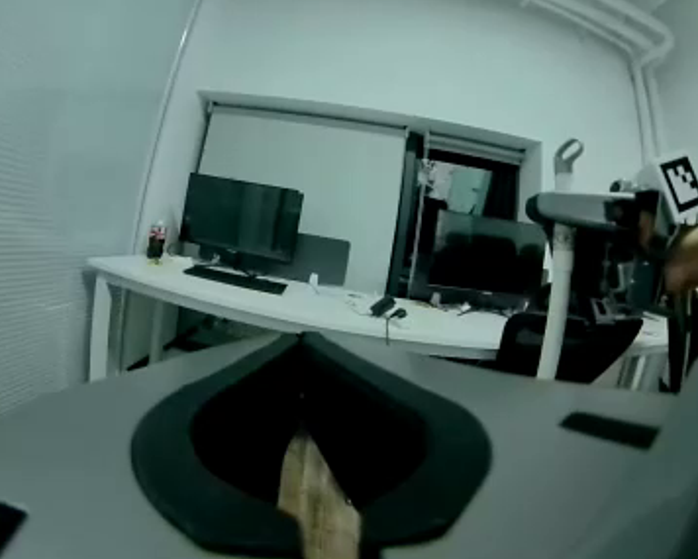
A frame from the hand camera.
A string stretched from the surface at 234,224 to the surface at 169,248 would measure 0.50 m.
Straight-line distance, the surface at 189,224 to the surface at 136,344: 0.72 m.
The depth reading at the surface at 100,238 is 0.97 m.
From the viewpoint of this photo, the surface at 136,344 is 1.36 m away.
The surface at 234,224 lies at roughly 1.32 m from the camera.
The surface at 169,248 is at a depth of 1.48 m.
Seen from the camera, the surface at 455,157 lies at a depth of 1.74 m.
